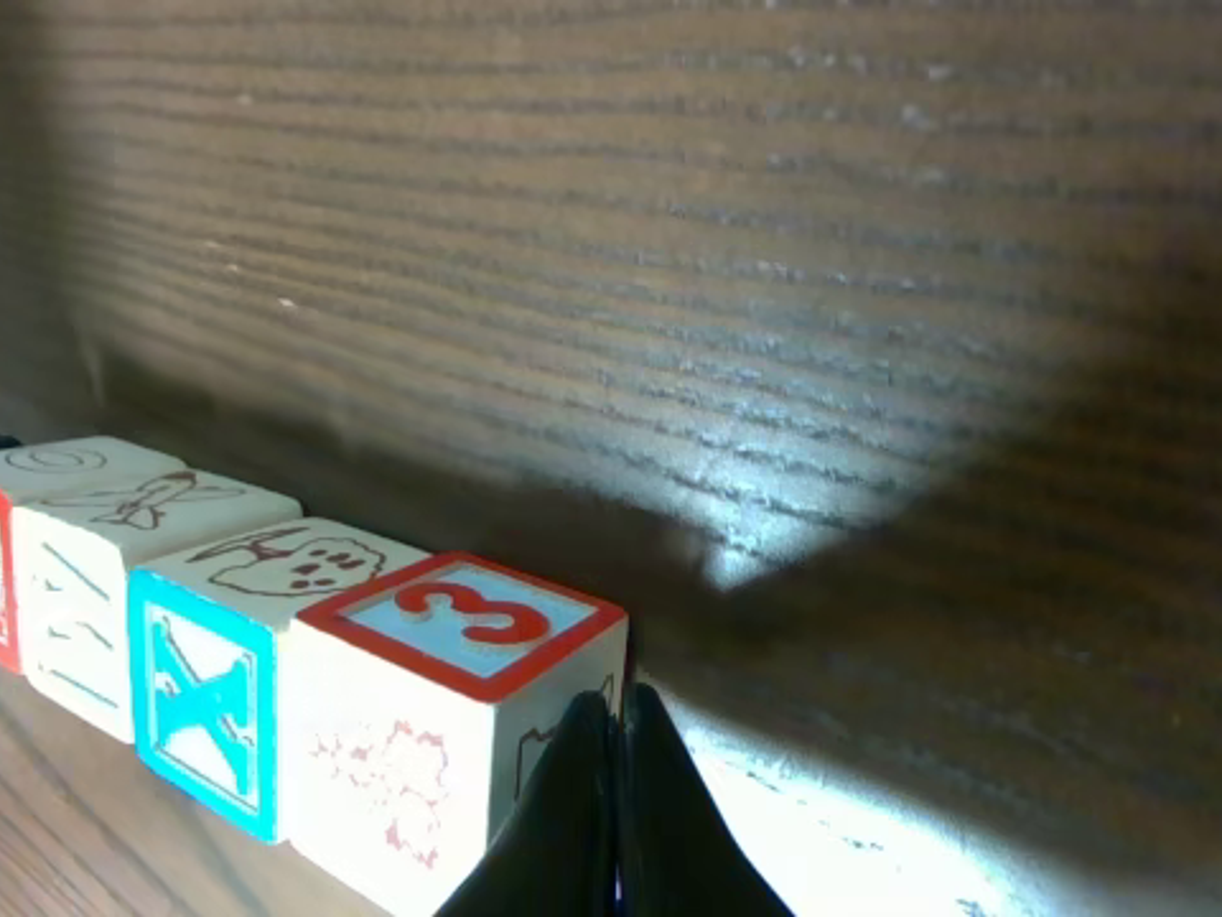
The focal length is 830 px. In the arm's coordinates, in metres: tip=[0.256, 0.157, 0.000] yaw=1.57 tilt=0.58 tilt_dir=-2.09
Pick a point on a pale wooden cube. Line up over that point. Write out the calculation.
Pale wooden cube: pixel (441, 661)
Where the gripper would land: (593, 758)
Error right in the image ≈ -0.012 m
Error up in the image ≈ 0.014 m
Image right, in the arm's axes = (cos(yaw), sin(yaw)) = (cos(1.57), sin(1.57)) = (0.001, 1.000)
Image up, in the arm's axes = (-sin(yaw), cos(yaw)) = (-1.000, 0.001)
Move = error right · image right + error up · image up = -0.012 · (0.001, 1.000) + 0.014 · (-1.000, 0.001) = (-0.014, -0.012) m
New position = tip + move = (0.256, 0.157) + (-0.014, -0.012) = (0.242, 0.145) m
Distance to move = √((-0.014)² + (-0.012)²) = 0.018 m
Lined up to begin with (within 0.02 m)? 0.018 < 0.02, so yes
